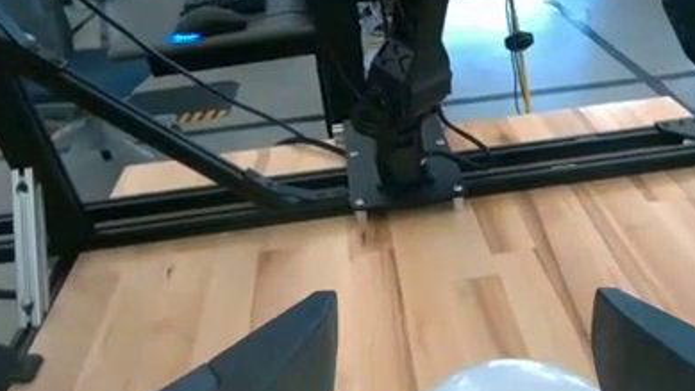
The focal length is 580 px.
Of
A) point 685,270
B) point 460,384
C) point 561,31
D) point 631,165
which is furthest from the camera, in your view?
point 561,31

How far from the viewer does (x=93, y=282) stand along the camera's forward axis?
60.6 centimetres

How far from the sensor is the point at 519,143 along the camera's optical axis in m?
0.689

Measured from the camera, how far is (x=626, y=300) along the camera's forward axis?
0.304 ft

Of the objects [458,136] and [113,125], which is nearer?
[113,125]

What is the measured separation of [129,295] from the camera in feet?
1.908

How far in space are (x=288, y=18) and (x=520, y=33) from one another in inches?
20.06

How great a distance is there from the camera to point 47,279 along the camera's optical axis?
0.598 metres

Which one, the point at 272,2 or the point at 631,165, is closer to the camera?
the point at 631,165

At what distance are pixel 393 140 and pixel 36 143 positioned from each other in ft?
1.121

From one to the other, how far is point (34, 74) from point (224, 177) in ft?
0.611

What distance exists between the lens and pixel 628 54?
3027 millimetres

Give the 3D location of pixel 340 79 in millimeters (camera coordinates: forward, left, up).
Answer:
(1106, 10, 217)

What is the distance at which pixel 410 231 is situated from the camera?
60.2cm

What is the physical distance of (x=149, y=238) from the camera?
0.651 meters

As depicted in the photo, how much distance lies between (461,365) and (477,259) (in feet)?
0.425

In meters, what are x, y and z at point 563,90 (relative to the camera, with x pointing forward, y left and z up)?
(2.780, -1.071, 0.522)

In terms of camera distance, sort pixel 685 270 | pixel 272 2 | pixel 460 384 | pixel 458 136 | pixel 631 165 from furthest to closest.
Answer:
pixel 272 2 > pixel 458 136 > pixel 631 165 > pixel 685 270 > pixel 460 384

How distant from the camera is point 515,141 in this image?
2.376ft

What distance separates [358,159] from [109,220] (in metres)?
0.283

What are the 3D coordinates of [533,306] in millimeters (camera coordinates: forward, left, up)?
(488, -162, -97)

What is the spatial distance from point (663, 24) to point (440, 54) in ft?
11.377

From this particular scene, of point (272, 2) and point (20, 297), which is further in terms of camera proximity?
point (272, 2)
